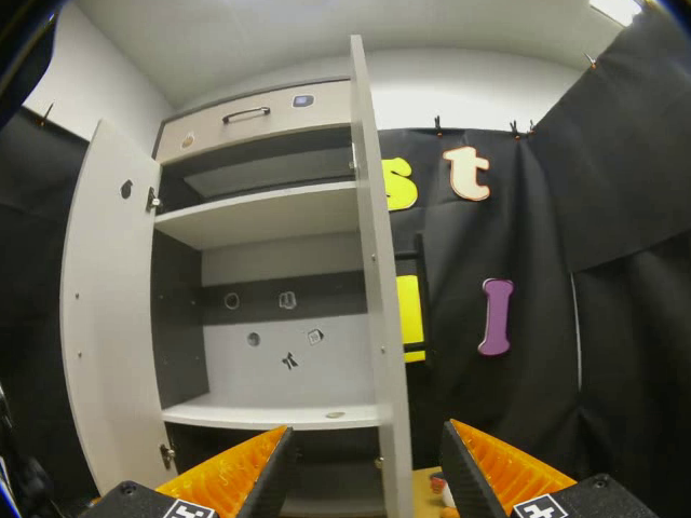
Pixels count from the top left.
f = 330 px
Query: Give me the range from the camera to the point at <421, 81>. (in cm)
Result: About 131.4cm from the camera.
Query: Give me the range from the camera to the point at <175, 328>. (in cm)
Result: About 66.1cm from the camera.
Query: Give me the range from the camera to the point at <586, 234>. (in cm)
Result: About 86.3cm from the camera.
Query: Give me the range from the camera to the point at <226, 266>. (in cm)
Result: About 82.9cm from the camera.
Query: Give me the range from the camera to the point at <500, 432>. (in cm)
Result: About 86.7cm from the camera.
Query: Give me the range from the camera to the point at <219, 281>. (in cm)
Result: About 82.1cm from the camera.
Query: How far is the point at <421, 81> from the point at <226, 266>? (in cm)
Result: I'd say 132.0cm.
